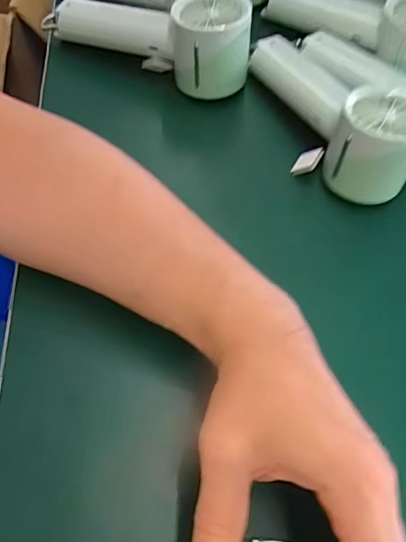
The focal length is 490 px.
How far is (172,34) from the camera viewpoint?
39.4 cm

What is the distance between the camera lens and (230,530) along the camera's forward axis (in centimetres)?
21.4

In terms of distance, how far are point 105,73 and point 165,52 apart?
76 millimetres

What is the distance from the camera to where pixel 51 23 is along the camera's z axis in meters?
0.45

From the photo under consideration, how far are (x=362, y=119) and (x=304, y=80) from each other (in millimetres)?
87

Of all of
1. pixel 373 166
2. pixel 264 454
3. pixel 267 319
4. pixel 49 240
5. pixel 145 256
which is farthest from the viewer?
pixel 373 166

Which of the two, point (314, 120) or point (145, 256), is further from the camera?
point (314, 120)

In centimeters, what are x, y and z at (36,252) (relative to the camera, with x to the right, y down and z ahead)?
(-10.9, -1.2, 31.5)

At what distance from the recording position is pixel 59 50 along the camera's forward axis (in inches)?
17.89

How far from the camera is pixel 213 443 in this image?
21.9 centimetres

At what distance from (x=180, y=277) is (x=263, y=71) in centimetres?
25.1

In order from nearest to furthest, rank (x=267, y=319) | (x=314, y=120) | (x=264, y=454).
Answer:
(x=264, y=454)
(x=267, y=319)
(x=314, y=120)

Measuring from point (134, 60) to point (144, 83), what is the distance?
0.02m

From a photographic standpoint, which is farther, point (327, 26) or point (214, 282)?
point (327, 26)

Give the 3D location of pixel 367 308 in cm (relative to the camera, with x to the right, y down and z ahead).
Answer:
(15.0, 3.5, 45.5)

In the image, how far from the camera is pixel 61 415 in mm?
301

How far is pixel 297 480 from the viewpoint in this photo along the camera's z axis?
0.708 ft

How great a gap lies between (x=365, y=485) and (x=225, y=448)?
60 mm

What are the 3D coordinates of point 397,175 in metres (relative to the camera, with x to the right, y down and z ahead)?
(0.140, -0.068, 0.364)

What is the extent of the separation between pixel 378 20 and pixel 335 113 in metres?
0.10

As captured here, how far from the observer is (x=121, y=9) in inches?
16.70

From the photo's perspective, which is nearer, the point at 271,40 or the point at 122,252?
the point at 122,252
